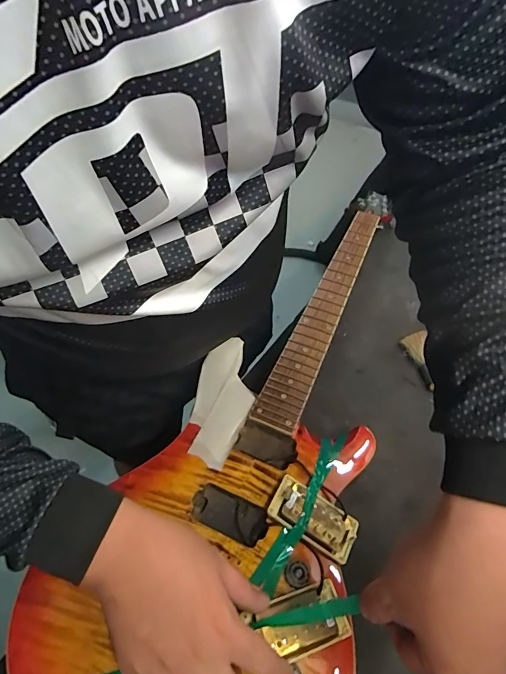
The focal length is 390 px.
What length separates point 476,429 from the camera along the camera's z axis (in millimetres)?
222

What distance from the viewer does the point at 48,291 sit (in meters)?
0.256

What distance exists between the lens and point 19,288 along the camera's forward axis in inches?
9.97

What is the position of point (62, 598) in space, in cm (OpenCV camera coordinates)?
(-18.0, 24.7, 37.0)

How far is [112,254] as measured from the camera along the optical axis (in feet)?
0.842

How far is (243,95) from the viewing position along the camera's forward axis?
18.3cm

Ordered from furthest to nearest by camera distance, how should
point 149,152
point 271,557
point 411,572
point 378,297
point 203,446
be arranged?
point 378,297, point 203,446, point 271,557, point 411,572, point 149,152

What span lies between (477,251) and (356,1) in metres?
0.153

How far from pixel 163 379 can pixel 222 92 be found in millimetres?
392

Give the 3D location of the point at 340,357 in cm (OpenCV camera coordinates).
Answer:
(13.3, 3.2, 59.8)

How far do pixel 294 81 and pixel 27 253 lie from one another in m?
0.157

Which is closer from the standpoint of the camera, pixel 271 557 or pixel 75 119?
pixel 75 119

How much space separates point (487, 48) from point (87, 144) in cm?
20.6

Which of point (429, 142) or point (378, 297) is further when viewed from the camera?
point (378, 297)

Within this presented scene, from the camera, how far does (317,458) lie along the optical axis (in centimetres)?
45.1

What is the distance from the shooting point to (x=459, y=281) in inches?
9.89

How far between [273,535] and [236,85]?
1.274 feet

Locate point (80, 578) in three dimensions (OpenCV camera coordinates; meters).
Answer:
(-0.123, 0.172, 0.280)

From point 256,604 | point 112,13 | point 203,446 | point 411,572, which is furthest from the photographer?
point 203,446

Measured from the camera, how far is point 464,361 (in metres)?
0.238

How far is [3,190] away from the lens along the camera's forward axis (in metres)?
0.173

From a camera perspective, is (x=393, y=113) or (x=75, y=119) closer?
(x=75, y=119)

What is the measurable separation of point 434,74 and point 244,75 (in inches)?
4.47
